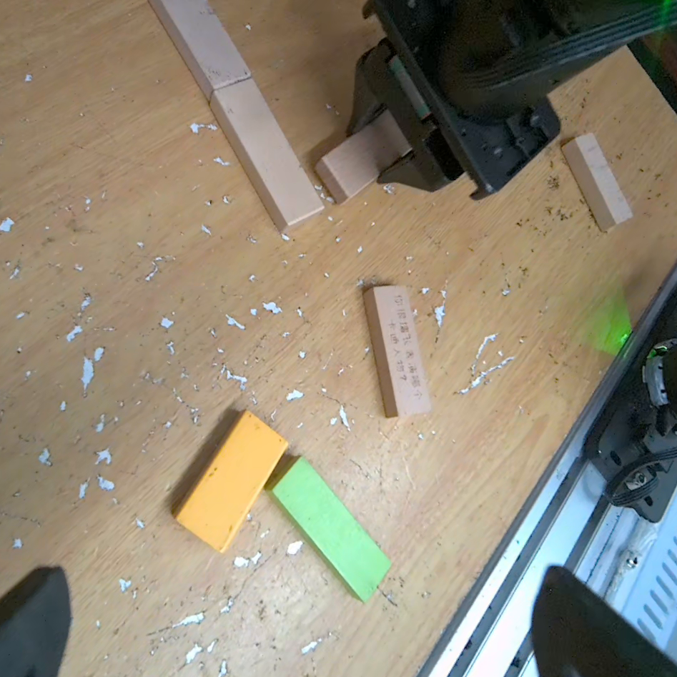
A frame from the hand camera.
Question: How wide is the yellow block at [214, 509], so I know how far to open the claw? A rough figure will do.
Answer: 3 cm

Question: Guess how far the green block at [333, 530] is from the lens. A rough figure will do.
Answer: 25 cm

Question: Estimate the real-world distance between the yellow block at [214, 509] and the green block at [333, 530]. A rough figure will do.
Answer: 7 cm

